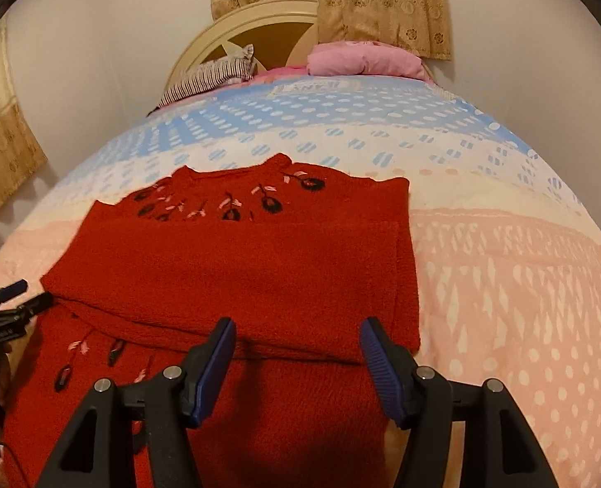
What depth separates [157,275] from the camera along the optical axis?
173 millimetres

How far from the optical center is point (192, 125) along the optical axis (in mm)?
595

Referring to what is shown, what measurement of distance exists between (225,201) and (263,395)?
0.671ft

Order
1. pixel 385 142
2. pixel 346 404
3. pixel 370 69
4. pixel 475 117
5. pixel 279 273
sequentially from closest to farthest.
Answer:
pixel 346 404 → pixel 279 273 → pixel 385 142 → pixel 475 117 → pixel 370 69

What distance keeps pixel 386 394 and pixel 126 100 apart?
2541 mm

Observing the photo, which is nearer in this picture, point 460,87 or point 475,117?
point 475,117

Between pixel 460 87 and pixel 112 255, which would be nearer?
pixel 112 255

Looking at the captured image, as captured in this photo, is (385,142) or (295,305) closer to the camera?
(295,305)

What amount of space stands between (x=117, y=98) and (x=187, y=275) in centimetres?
243.8

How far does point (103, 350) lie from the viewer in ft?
0.451

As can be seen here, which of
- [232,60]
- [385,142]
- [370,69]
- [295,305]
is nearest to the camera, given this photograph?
[295,305]

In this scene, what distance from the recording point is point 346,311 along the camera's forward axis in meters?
0.133

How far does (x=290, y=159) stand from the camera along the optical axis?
0.327 metres

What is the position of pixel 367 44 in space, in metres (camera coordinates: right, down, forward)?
(0.379, -1.123, 1.073)

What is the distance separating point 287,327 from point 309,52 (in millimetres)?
1687

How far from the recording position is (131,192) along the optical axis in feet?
1.086

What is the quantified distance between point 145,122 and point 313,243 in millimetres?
1258

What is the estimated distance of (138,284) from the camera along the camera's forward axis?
16.9 cm

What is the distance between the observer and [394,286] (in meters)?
0.136

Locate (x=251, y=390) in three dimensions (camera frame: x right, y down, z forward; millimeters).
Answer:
(-25, 76, 117)

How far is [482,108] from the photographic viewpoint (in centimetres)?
127.5

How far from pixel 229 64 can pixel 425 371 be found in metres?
1.636

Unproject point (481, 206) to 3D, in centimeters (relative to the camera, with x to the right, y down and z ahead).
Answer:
(18.5, -4.1, 21.4)
